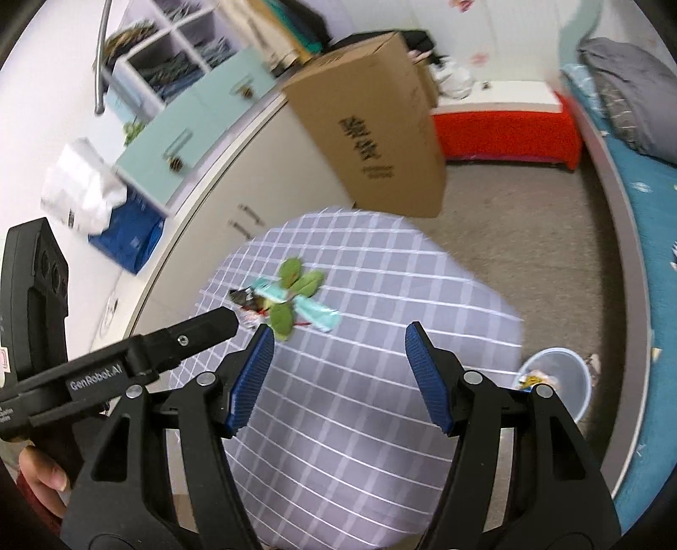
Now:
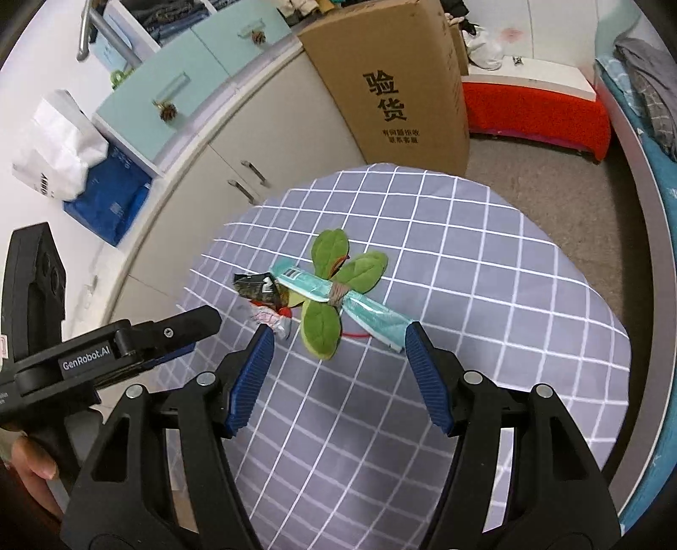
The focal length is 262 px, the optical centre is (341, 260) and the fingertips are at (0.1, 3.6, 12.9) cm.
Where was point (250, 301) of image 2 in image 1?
[241, 307]
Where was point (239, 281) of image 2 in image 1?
[232, 294]
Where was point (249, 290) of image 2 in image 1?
[239, 299]
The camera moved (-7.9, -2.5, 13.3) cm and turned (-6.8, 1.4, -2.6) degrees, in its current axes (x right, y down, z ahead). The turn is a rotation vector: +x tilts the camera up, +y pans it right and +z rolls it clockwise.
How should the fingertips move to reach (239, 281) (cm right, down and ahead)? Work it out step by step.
In image 1: (232, 294)
Lens distortion: small
With the camera's turn undone = (232, 294) rotated by (6.8, -1.4, 2.6) degrees = (224, 258)
Shift in y = 258 - 281 = -23 px
Pixels from centre = 258 - 260 = -2 px
Depth = (focal length * move down - pixels from centre * move ahead) / shift = (262 * (-2.5) - (-2) * 13.3) / (-23) = (-655 - (-26.6)) / (-23) = -628.4 / (-23) = 27.3 cm
Right of the camera: about -11.3 cm
Down from the camera: about 2.4 cm
From the fingertips = (right, down, depth) - fingertips = (-11.3, 2.4, 27.3) - (0.1, 3.6, 12.9) = (-11.4, -1.2, 14.4) cm
Between the fingers? no
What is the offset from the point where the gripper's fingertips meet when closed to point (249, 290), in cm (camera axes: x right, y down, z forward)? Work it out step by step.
In image 1: (239, 299)
Lens distortion: too large to triangulate
Estimated depth: about 27.0 cm
Right of the camera: about -9.9 cm
Down from the camera: about 3.2 cm
From the fingertips = (right, down, depth) - fingertips = (-9.9, 3.2, 27.0) - (0.1, 3.6, 12.9) = (-10.0, -0.4, 14.1) cm
Between the fingers? no
